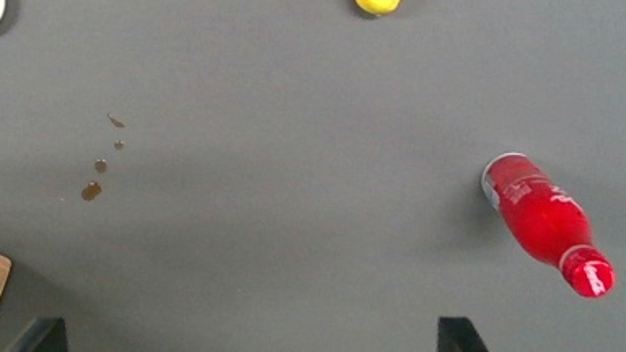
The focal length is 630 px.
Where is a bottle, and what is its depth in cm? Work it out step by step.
Position in the image: (546, 220)
Edge pixels: (526, 250), (574, 202)
Apparent span = sqrt((574 - 526)**2 + (250 - 202)**2) = 68 px
True span ~ 4.9 cm
Distance from the camera = focal length * true span / apparent span = 630 * 4.9 / 68 = 45.4 cm
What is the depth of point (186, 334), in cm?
61.7
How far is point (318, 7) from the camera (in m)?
0.539
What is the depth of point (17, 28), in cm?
55.5
